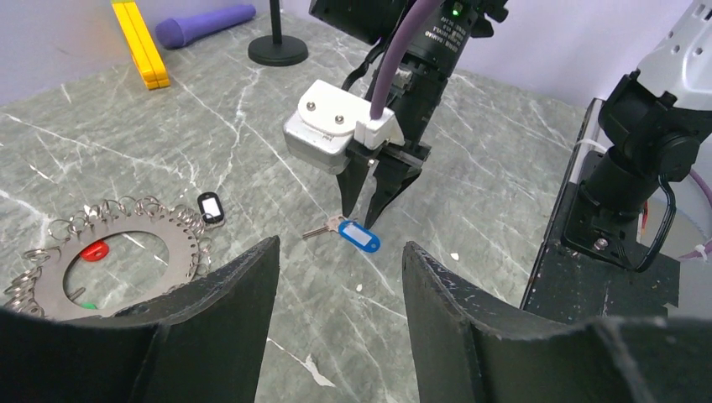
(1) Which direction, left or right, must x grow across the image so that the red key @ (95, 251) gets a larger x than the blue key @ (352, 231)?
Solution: Left
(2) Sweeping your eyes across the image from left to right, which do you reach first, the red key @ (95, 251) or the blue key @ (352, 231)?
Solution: The red key
